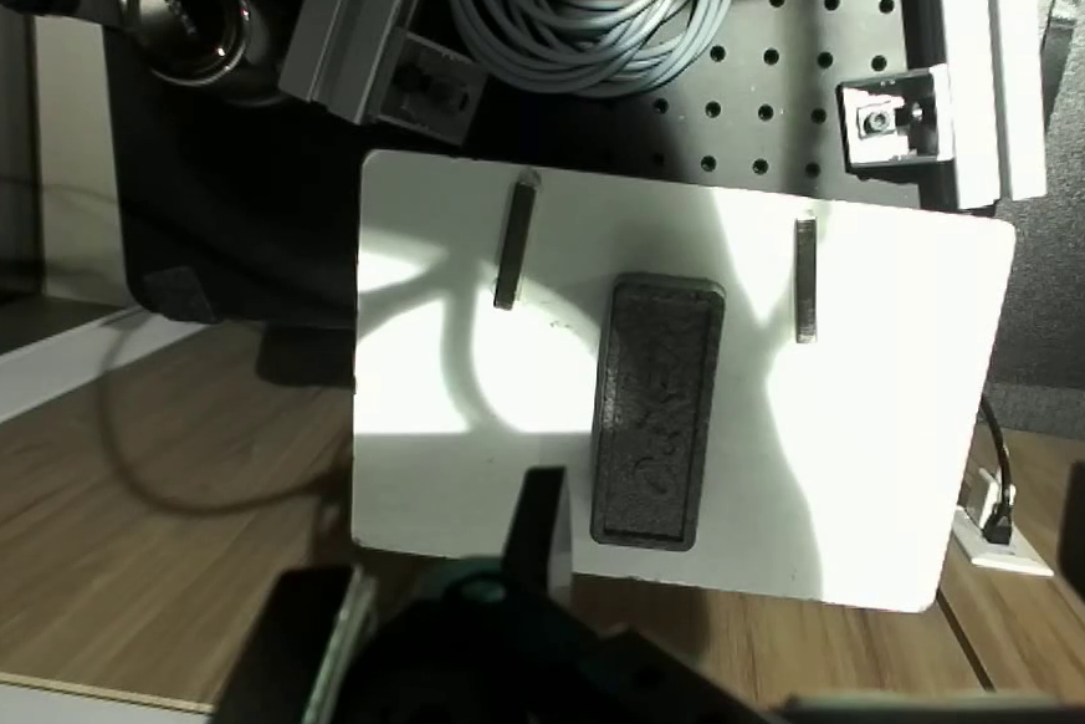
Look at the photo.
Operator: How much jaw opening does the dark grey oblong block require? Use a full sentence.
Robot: The real width of the dark grey oblong block is roughly 0.055 m.
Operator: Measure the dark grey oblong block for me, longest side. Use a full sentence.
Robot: Tip to tip, the dark grey oblong block measures about 0.131 m.
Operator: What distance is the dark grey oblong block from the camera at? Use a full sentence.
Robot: The estimated depth of the dark grey oblong block from the camera is 0.421 m.
